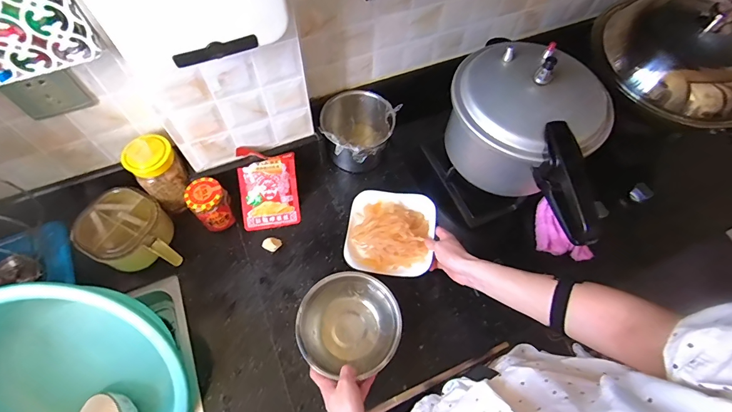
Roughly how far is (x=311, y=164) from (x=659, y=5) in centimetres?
78.7

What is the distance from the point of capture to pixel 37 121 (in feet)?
1.927

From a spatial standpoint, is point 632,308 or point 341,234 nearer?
point 632,308

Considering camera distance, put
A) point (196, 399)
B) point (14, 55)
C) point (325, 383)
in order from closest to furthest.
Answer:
point (14, 55)
point (325, 383)
point (196, 399)

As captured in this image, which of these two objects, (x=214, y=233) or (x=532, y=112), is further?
(x=214, y=233)

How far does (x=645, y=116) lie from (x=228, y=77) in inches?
31.25

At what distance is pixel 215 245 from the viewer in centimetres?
75.4

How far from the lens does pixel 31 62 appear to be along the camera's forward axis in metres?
0.419

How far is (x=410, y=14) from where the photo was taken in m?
0.725

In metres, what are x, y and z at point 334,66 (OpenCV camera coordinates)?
(-0.064, -0.285, 0.756)

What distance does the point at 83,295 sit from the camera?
1.744 ft

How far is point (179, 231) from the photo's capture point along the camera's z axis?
757 millimetres

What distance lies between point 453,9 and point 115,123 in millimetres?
677

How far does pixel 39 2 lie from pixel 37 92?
0.231 m

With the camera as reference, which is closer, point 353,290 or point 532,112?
point 532,112

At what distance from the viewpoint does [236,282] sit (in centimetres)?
71.5

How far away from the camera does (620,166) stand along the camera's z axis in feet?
2.669

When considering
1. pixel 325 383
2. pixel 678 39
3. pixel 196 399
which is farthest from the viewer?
pixel 678 39

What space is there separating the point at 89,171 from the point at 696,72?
117.3 centimetres

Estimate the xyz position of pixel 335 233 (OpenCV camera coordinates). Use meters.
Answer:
(-0.064, 0.056, 0.764)

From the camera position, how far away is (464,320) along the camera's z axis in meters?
0.695

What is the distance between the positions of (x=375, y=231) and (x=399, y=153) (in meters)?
0.207

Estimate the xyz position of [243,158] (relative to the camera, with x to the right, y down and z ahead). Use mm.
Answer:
(-238, -92, 722)
